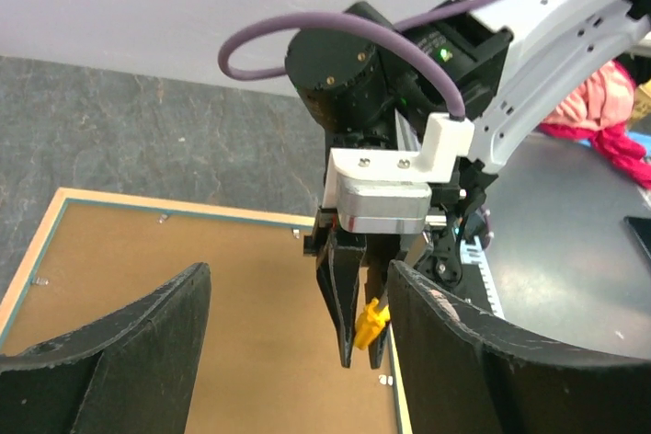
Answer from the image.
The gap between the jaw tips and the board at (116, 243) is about 16 in.
